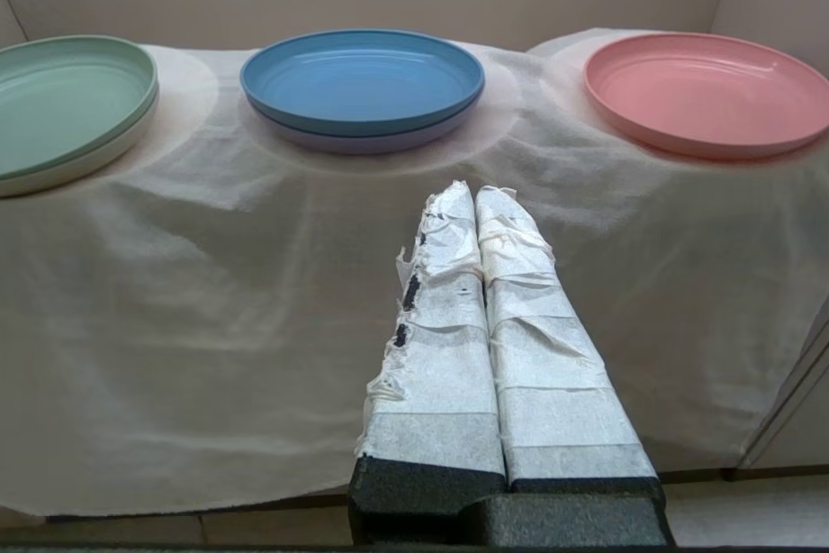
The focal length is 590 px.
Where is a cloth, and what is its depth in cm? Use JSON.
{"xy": [133, 319], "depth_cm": 40.7}
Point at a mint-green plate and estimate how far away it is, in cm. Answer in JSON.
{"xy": [33, 103], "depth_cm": 46.4}
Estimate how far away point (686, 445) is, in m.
0.540
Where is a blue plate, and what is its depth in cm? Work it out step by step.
Position in the image: (346, 83)
Endpoints: (241, 83), (483, 83)
Size in pixels = 483 - 241 = 242 px
Physical size ≈ 19.2 cm
Distance from the camera = focal length · physical size / size in pixels = 590 · 19.2 / 242 = 46.8 cm
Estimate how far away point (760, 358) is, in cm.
49.1
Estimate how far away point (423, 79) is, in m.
0.499
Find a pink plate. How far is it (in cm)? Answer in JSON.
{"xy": [709, 96], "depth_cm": 49.9}
